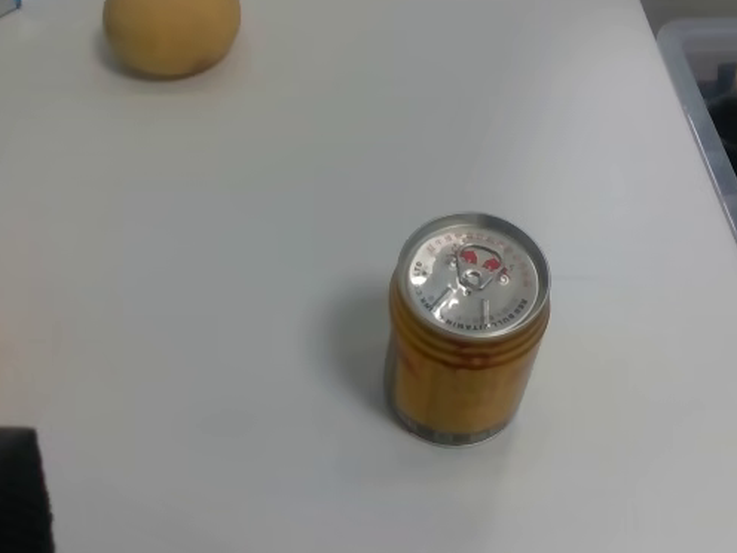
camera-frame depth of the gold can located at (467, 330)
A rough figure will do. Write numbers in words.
three hundred thirty-four millimetres

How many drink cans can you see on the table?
Just one

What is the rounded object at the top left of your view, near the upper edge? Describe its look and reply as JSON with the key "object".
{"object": "rounded yellow-orange object"}

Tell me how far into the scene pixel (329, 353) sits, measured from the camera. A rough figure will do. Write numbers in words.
four hundred twenty-eight millimetres

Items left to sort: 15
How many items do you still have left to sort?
15 items

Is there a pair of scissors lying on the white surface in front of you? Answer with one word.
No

